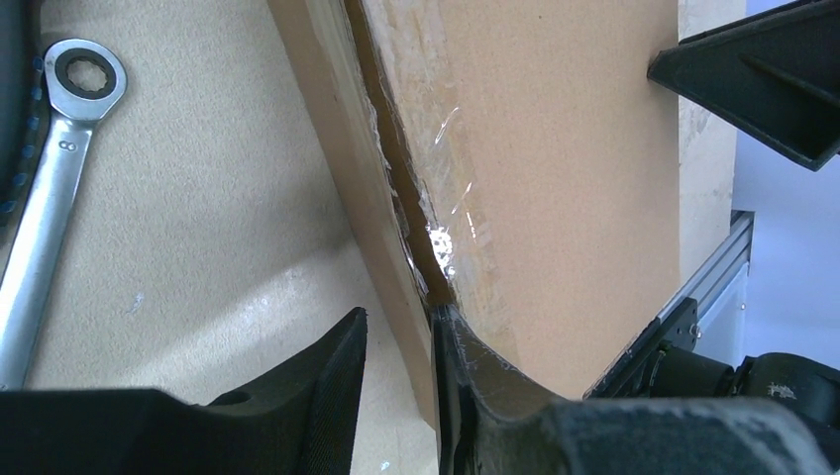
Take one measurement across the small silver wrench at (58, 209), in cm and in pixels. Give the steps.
True size ≈ 9.9 cm
Endpoints: (26, 376), (91, 42)
Size in pixels = √((91 − 26)² + (376 − 42)²) = 340 px
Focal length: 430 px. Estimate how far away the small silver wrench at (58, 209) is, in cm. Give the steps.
Distance from the camera = focal length × true size / size in pixels = 430 × 9.9 / 340 = 12.5 cm
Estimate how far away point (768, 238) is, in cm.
56.7
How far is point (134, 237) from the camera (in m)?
0.138
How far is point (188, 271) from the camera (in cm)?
15.0
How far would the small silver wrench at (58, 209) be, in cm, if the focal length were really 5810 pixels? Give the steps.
Distance from the camera = focal length × true size / size in pixels = 5810 × 9.9 / 340 = 169.2 cm
